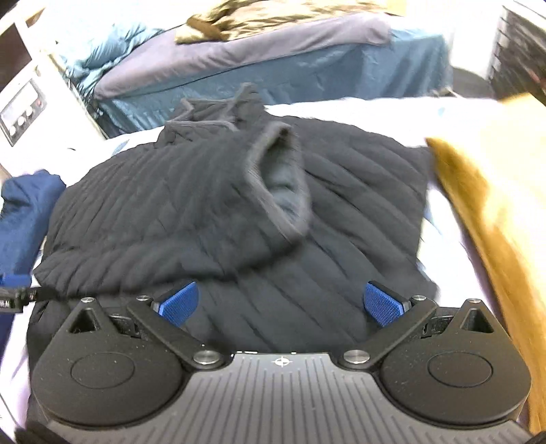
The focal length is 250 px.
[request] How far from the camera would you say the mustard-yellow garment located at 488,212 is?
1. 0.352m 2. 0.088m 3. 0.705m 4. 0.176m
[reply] 4. 0.176m
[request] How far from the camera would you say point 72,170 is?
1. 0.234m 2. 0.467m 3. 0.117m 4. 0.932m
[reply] 2. 0.467m
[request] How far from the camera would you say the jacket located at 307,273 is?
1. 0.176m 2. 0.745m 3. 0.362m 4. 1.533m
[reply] 1. 0.176m
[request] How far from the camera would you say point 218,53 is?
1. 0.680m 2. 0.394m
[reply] 1. 0.680m
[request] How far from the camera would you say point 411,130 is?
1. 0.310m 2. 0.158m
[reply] 1. 0.310m
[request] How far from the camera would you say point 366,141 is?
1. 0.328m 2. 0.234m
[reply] 2. 0.234m
